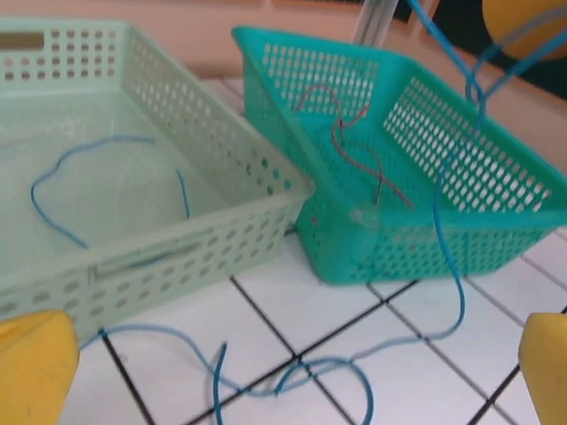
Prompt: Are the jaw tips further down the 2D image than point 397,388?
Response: No.

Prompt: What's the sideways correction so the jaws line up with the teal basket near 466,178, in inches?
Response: 7.4 inches to the right.

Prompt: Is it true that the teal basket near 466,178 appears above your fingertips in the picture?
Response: Yes.

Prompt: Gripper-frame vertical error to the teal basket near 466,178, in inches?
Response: 6.2 inches down.

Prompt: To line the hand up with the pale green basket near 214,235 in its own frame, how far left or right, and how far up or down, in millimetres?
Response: 51 millimetres to the left, then 93 millimetres down.

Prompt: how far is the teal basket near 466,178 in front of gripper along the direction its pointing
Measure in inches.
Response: 14.6 inches.

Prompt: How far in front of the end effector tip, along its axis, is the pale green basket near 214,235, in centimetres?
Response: 17.0 centimetres.

